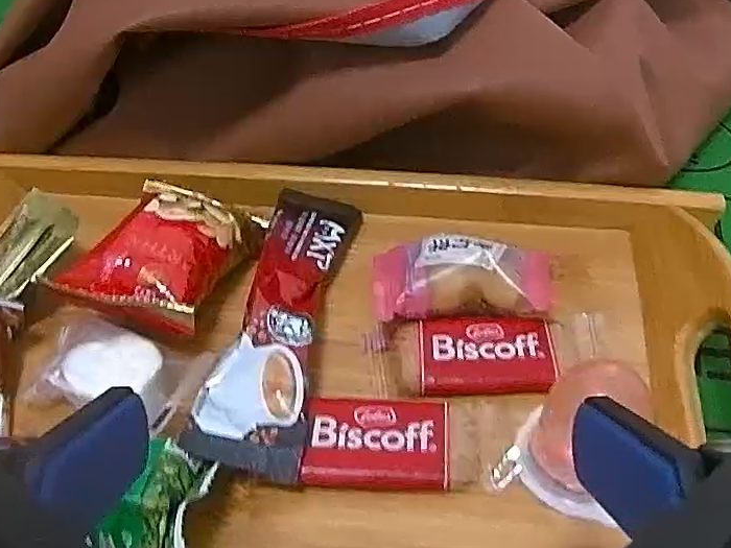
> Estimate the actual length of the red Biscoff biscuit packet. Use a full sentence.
Measured end to end, the red Biscoff biscuit packet is approximately 4.3 centimetres.
